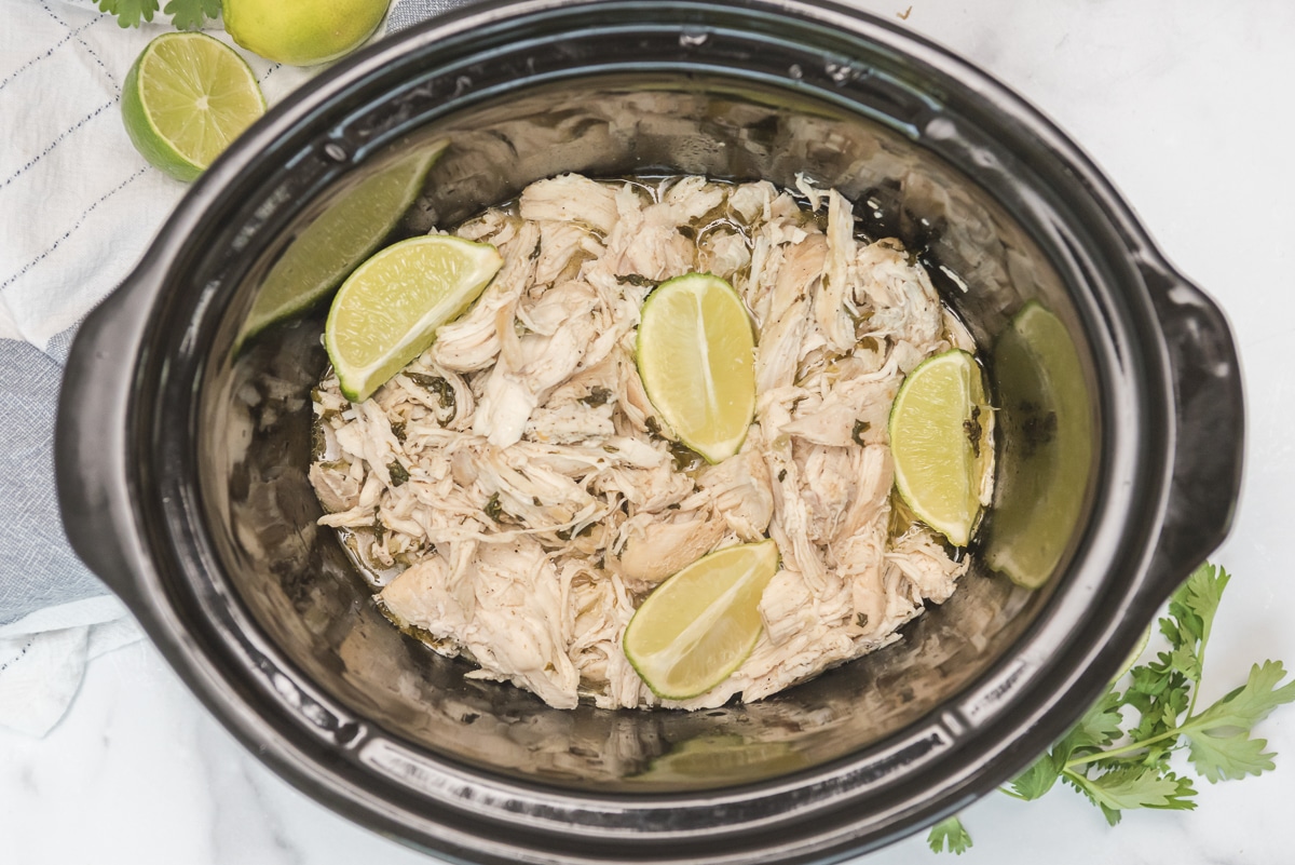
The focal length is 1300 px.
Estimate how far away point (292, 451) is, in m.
0.499
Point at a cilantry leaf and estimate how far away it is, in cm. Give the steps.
Location: (1135, 791)
Endpoints: (1067, 780), (1196, 793)
Size in the image = √((1196 − 1067)² + (793 − 780)²) = 130 px
Real size ≈ 4.9 cm
Depth = focal length × real size / size in the image = 1300 × 4.9 / 130 = 49.0 cm
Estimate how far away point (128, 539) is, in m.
0.400
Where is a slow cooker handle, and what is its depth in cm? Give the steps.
Location: (101, 436)
Endpoints: (98, 577), (132, 273)
Size in the image = √((132 − 98)² + (577 − 273)²) = 306 px
Real size ≈ 9.4 cm
Depth = focal length × real size / size in the image = 1300 × 9.4 / 306 = 39.9 cm
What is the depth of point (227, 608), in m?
0.413
